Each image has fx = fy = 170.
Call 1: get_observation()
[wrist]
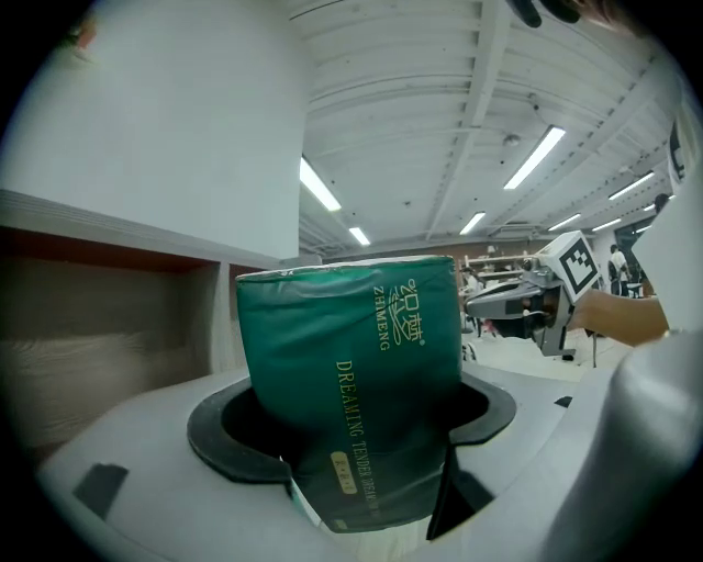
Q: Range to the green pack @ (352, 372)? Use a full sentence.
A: The distance between the lens and the green pack @ (352, 372) is 66 millimeters.
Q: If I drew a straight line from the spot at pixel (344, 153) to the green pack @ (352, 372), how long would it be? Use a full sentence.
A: The direct distance between the spot at pixel (344, 153) and the green pack @ (352, 372) works out to 2388 millimeters.
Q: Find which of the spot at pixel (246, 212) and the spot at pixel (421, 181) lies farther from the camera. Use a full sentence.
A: As for the spot at pixel (246, 212) and the spot at pixel (421, 181), the farther away is the spot at pixel (421, 181).
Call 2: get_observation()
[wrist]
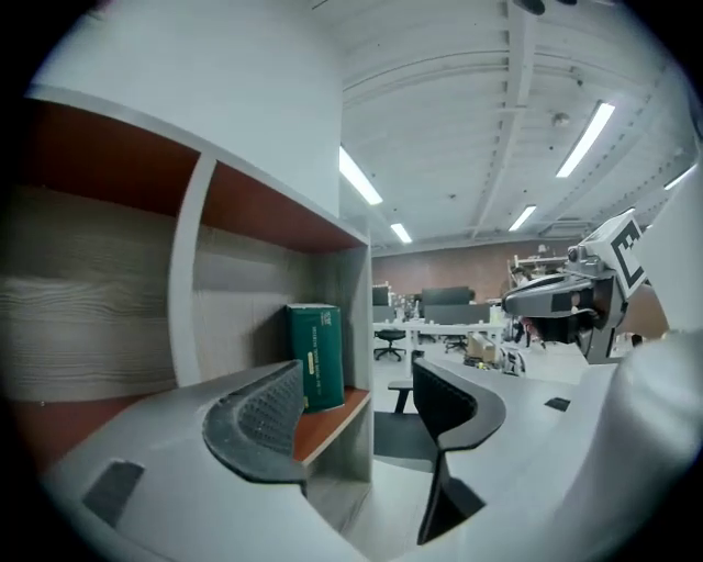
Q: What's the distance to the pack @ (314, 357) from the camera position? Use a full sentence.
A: The image puts the pack @ (314, 357) at a depth of 220 millimeters.
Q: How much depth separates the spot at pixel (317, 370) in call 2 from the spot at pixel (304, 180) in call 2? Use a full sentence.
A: The extra depth of the spot at pixel (304, 180) in call 2 over the spot at pixel (317, 370) in call 2 is 128 millimeters.
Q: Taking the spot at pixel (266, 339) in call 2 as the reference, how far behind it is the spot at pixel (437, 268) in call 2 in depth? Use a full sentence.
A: The front-to-back separation from the spot at pixel (266, 339) in call 2 back to the spot at pixel (437, 268) in call 2 is 4172 millimeters.
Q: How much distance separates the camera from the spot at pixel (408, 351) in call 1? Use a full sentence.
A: Measured from the camera, the spot at pixel (408, 351) in call 1 is 68 millimeters away.
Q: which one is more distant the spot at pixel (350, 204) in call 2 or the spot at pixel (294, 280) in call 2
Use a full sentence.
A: Of the two, the spot at pixel (350, 204) in call 2 and the spot at pixel (294, 280) in call 2, the farther is the spot at pixel (350, 204) in call 2.
